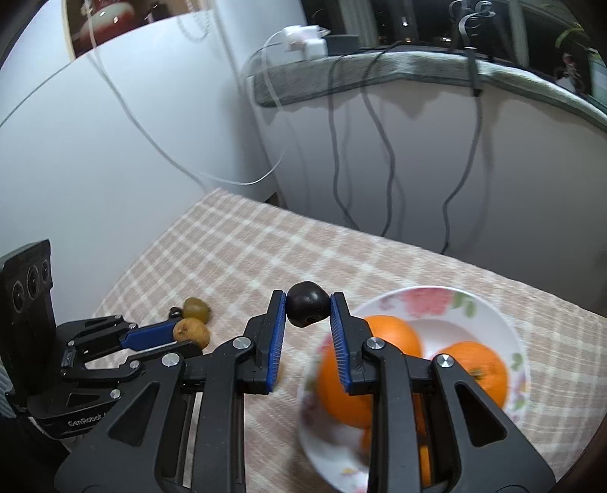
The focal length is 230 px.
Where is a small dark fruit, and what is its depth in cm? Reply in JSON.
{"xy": [307, 304], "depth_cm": 11.1}
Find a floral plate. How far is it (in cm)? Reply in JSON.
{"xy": [489, 307], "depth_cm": 14.1}
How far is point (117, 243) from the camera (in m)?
0.323
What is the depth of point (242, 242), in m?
0.316
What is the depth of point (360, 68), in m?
0.275
